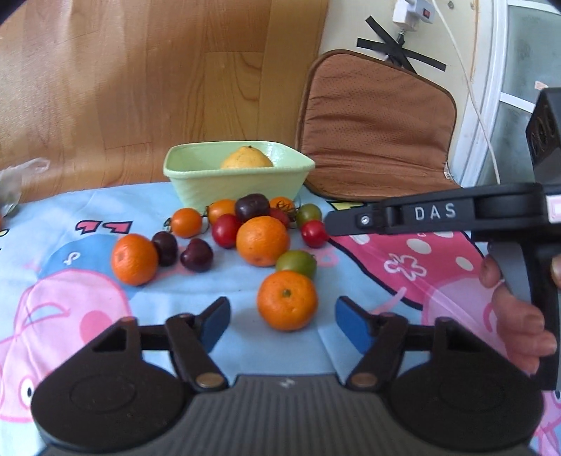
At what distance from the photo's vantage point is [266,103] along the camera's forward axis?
1.250 feet

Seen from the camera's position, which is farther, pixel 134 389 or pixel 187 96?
pixel 187 96

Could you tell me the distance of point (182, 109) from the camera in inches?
13.63

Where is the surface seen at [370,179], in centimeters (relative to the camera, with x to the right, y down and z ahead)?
(13.2, -9.9, 39.4)

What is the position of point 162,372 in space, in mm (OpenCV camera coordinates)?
(-33, 35, 57)

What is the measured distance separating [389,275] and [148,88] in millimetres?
403

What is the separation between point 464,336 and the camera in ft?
0.24

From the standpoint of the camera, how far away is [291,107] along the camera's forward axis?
39.5cm

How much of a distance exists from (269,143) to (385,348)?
1.241 ft

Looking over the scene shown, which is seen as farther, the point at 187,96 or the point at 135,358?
the point at 187,96

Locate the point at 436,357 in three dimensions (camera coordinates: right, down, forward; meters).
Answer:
(0.044, 0.035, 0.063)

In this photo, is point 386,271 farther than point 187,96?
No

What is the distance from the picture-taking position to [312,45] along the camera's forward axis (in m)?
0.33

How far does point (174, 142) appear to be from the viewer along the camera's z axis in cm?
37.6

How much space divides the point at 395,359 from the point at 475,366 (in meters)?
0.03

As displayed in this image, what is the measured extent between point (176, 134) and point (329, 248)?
30.9 centimetres

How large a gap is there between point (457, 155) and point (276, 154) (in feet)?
1.53

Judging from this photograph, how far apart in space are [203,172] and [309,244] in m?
0.12

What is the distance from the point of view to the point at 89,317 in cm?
14.0

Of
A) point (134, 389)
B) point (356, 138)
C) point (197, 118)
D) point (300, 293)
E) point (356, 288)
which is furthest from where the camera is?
point (356, 138)

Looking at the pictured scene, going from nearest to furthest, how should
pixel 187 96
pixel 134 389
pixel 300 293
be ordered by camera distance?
pixel 134 389, pixel 300 293, pixel 187 96

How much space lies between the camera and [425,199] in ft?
0.36

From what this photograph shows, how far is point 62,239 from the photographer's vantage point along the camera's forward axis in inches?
8.11
